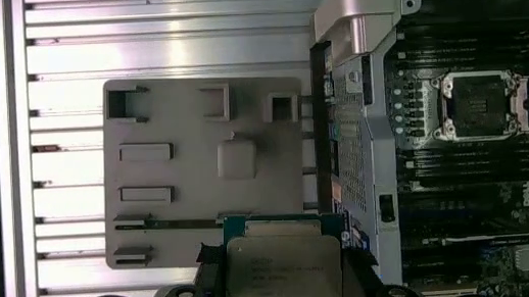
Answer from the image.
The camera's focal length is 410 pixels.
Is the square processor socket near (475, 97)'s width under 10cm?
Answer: Yes
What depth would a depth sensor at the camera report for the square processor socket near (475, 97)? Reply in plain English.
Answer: Around 44.2cm.
